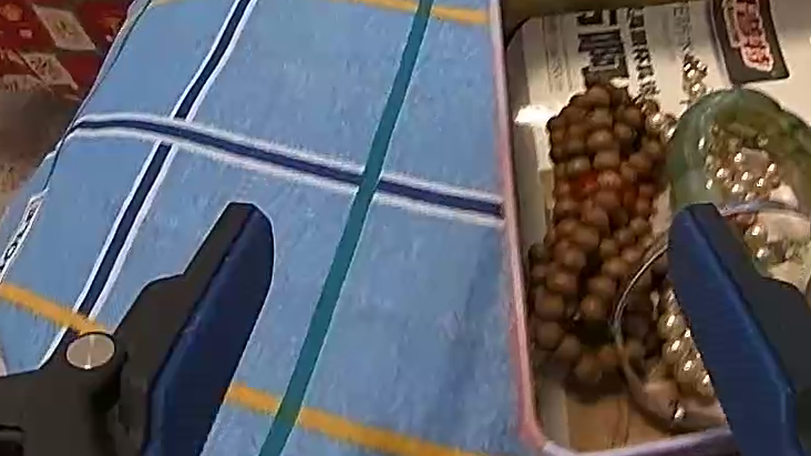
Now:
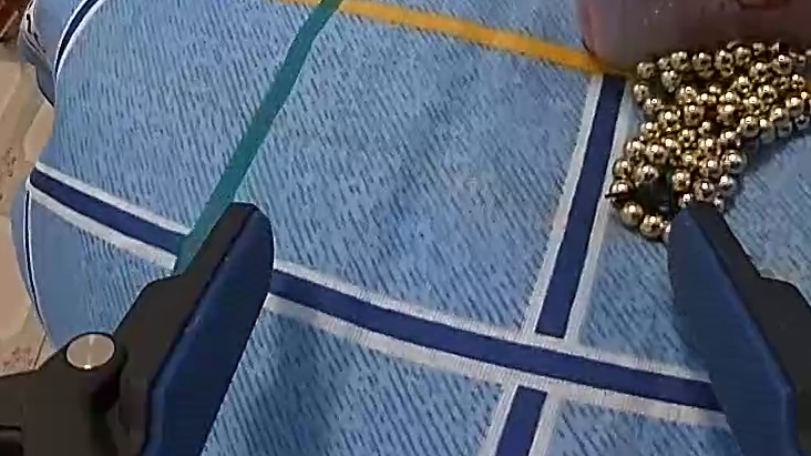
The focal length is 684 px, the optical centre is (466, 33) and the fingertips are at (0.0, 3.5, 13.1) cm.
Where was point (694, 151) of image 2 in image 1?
out of view
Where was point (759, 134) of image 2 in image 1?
out of view
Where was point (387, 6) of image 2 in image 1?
[345, 421]
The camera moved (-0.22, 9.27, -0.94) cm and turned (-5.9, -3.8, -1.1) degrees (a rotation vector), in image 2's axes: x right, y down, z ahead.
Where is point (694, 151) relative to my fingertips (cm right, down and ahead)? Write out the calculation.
Match in image 1: out of view, so can't triangulate
Depth ≈ 13.7 cm
Right of the camera ≈ 4.8 cm
Down from the camera ≈ 2.5 cm
Offset = (right, down, depth) − fingertips = (4.8, 2.5, 13.7) − (0.0, 3.5, 13.1) = (4.8, -1.0, 0.6) cm
Would closing now pinch that exact spot? maybe
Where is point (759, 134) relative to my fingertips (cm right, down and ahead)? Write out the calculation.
Match in image 1: out of view, so can't triangulate
Depth ≈ 13.8 cm
Right of the camera ≈ 6.4 cm
Down from the camera ≈ 2.2 cm
Offset = (right, down, depth) − fingertips = (6.4, 2.2, 13.8) − (0.0, 3.5, 13.1) = (6.4, -1.3, 0.7) cm
Would closing now pinch that exact spot? no
